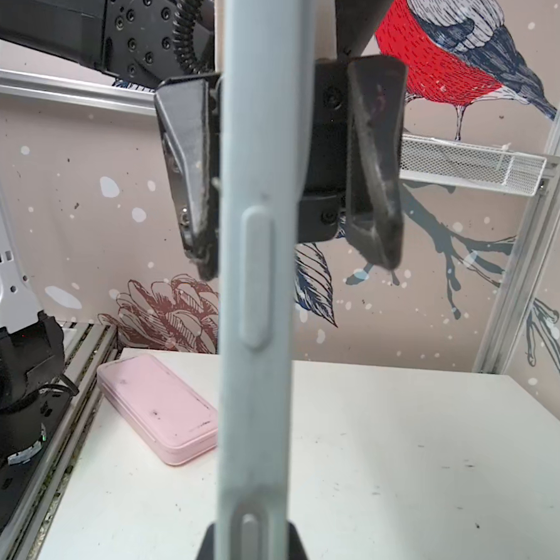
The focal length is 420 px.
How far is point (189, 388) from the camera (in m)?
0.581
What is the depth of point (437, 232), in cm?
76.0
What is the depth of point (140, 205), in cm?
71.2
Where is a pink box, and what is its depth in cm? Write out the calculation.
Pixel: (163, 408)
Endpoints: (133, 428), (184, 382)
Size in the image = sqrt((184 - 133)^2 + (428 - 382)^2) = 69 px
Real size ≈ 9.2 cm
Depth = focal length * real size / size in the image = 420 * 9.2 / 69 = 56.0 cm
